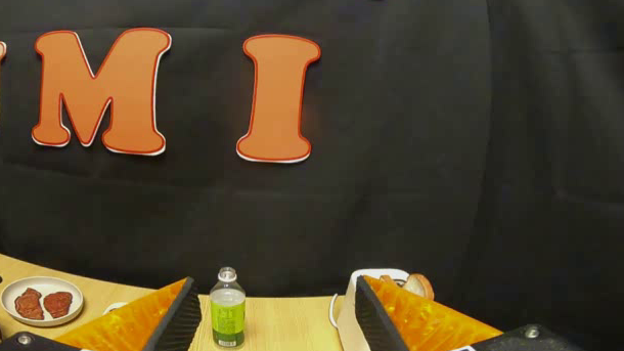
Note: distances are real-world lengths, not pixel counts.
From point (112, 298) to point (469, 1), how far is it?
1327mm

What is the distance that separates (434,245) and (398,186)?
0.786 ft

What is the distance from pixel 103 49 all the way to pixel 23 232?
0.610 metres

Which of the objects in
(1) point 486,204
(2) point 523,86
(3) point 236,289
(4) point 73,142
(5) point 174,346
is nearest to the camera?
(5) point 174,346

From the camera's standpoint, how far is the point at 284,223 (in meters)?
0.760

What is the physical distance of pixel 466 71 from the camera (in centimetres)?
79.2

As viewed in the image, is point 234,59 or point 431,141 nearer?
point 234,59

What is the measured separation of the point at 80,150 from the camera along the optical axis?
61.8 centimetres

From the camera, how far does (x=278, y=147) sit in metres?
0.719

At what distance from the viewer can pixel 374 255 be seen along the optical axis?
0.829m

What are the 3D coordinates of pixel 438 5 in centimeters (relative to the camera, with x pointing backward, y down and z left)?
(-74.8, -51.5, -36.9)

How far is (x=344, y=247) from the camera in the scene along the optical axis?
2.645ft

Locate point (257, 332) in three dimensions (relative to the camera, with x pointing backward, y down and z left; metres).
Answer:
(-0.611, 0.377, 0.103)

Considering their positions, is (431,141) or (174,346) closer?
(174,346)

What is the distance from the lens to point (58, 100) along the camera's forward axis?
0.571 meters

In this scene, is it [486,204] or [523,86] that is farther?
[486,204]

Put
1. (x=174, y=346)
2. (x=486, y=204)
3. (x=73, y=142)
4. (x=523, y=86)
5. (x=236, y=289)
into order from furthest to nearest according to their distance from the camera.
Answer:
(x=486, y=204) → (x=523, y=86) → (x=73, y=142) → (x=236, y=289) → (x=174, y=346)

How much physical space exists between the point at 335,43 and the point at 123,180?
0.608m

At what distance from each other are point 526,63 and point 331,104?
561mm

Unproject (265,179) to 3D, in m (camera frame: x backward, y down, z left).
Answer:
(-0.728, 0.011, 0.103)

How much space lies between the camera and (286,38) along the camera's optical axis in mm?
667

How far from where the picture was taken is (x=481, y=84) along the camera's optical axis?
809mm

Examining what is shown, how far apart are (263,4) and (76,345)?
0.760 metres
